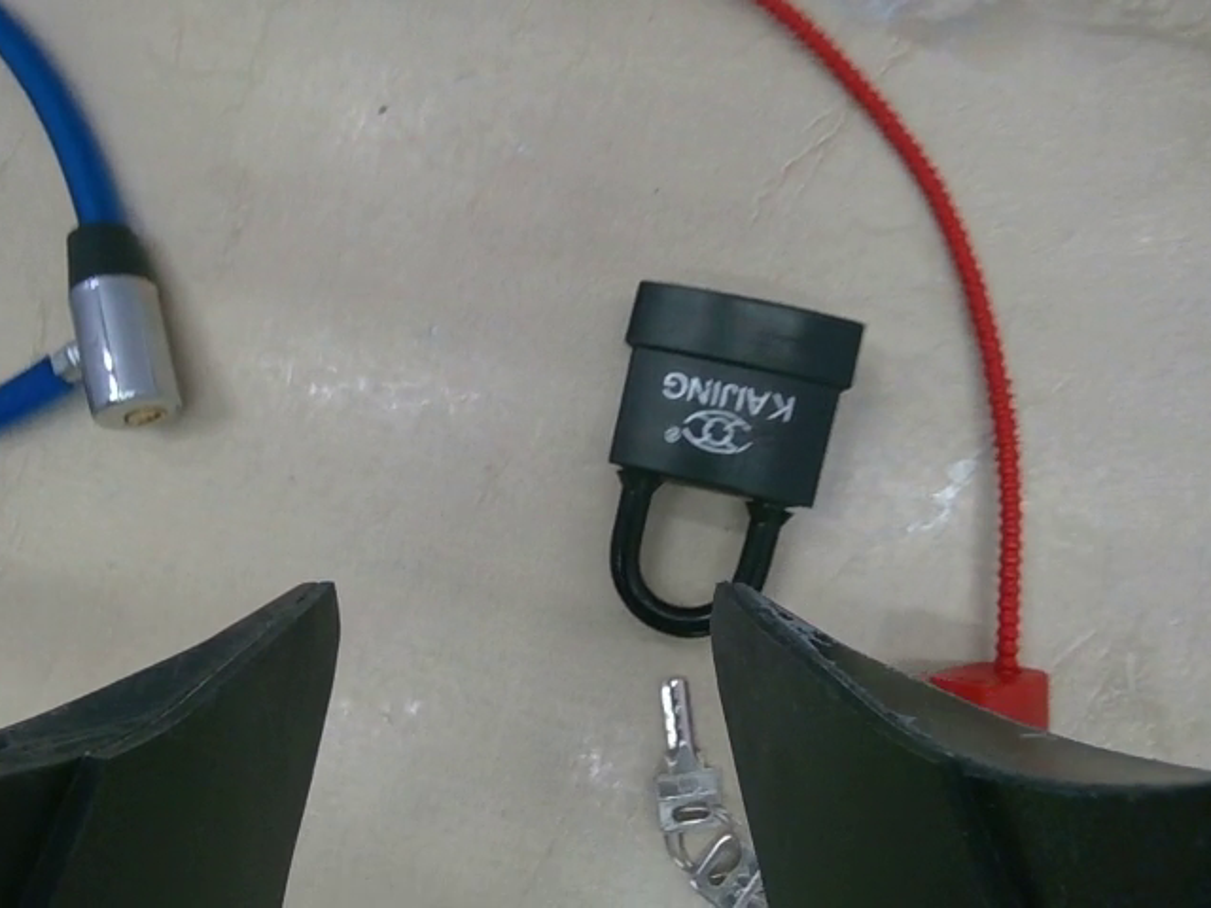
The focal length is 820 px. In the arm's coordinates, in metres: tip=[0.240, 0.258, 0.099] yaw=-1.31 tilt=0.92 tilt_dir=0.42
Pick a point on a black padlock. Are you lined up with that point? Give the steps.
Black padlock: at (742, 367)
Where the gripper would land, going straight down: (587, 585)
Offset right in the picture ≈ 0.043 m
Offset up in the picture ≈ 0.054 m
Picture right, in the arm's axes = (cos(yaw), sin(yaw)) = (cos(-1.31), sin(-1.31)) = (0.258, -0.966)
Picture up, in the arm's axes = (-sin(yaw), cos(yaw)) = (0.966, 0.258)
Move = offset right × picture right + offset up × picture up = 0.043 × (0.258, -0.966) + 0.054 × (0.966, 0.258) = (0.063, -0.028) m
New position = tip + move = (0.240, 0.258) + (0.063, -0.028) = (0.303, 0.230) m
Length of the move = √(0.063² + (-0.028)²) = 0.069 m
Lined up (within 0.02 m)? 0.069 ≥ 0.02, so no
